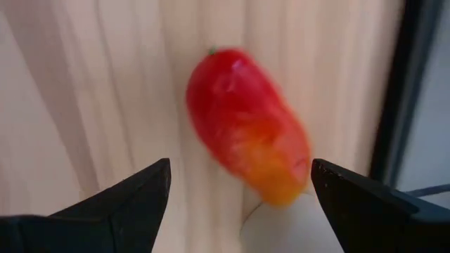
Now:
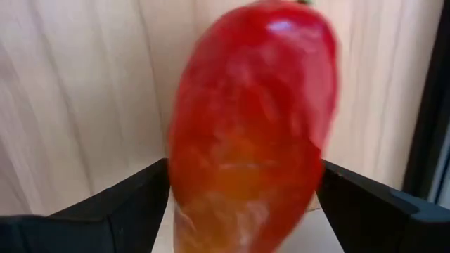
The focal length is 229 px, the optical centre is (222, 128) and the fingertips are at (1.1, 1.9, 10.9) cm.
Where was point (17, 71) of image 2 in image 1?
[95, 86]
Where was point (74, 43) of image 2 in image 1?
[127, 72]
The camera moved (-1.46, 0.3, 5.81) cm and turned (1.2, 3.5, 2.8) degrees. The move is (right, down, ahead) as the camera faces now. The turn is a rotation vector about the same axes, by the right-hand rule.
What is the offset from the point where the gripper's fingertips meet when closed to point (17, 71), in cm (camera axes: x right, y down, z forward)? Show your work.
Same point in image 1: (95, 86)
Lens distortion: small
With the camera's turn undone = (95, 86) rotated by (-1.2, -3.5, -2.8) degrees = (75, 96)
Shift in x = 75 - 17 = 58 px
Pixels from centre = 75 - 222 = -147 px
Depth = (focal length × move right - pixels from centre × move ahead) / shift = (229 × (-1.46) - (-147) × 5.81) / 58 = (-334.34 - (-854.07)) / 58 = 519.73 / 58 = 9.0 cm
Right of the camera ≈ -8.2 cm
Down from the camera ≈ -2.3 cm
From the fingertips = (right, down, depth) - fingertips = (-8.2, -2.3, 9.0) - (1.1, 1.9, 10.9) = (-9.3, -4.2, -1.9) cm
Between the fingers? no
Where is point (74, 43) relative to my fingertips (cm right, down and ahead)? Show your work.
Same point in image 1: (127, 72)
Lens distortion: small
With the camera's turn undone = (127, 72) rotated by (-1.2, -3.5, -2.8) degrees = (108, 81)
Shift in y = 81 - 43 = 38 px
Pixels from centre = 81 - 128 = -47 px
Depth = (focal length × move down - pixels from centre × move ahead) / shift = (229 × 0.3 - (-47) × 5.81) / 38 = (68.7 - (-273.07)) / 38 = 341.77 / 38 = 9.0 cm
Right of the camera = (x - centre x) × depth / focal length = (74 - 222) × 9.0 / 229 = -5.8 cm
Down from the camera = (y - centre y) × depth / focal length = (43 - 128) × 9.0 / 229 = -3.3 cm
From the fingertips = (right, down, depth) - fingertips = (-5.8, -3.3, 9.0) - (1.1, 1.9, 10.9) = (-6.9, -5.2, -1.9) cm
Between the fingers? no
